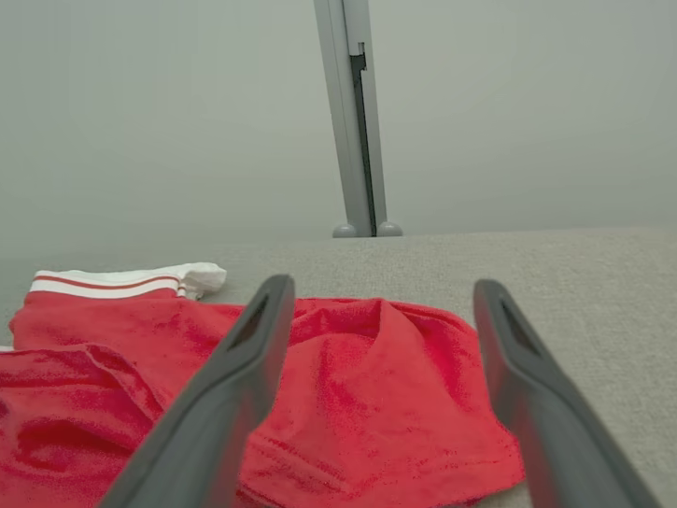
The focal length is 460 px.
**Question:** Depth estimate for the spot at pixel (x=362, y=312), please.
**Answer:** It's 0.253 meters away.

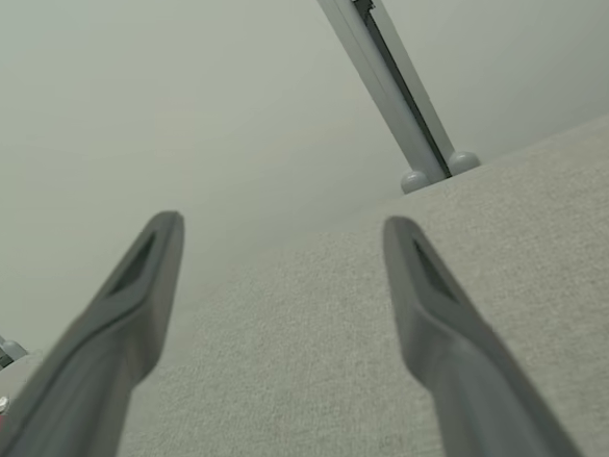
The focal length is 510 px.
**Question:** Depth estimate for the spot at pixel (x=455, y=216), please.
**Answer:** It's 0.362 meters away.

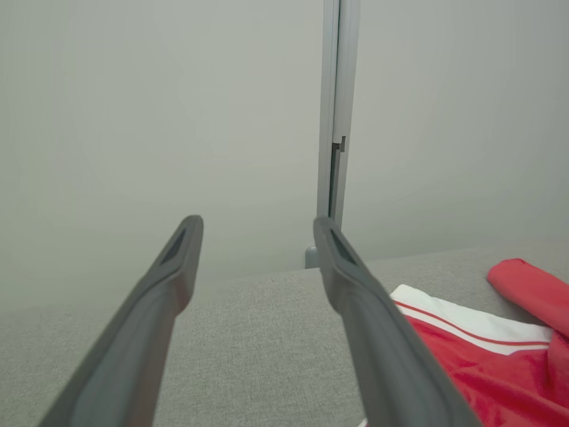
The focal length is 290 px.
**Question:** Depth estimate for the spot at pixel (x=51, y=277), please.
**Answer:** It's 0.609 meters away.

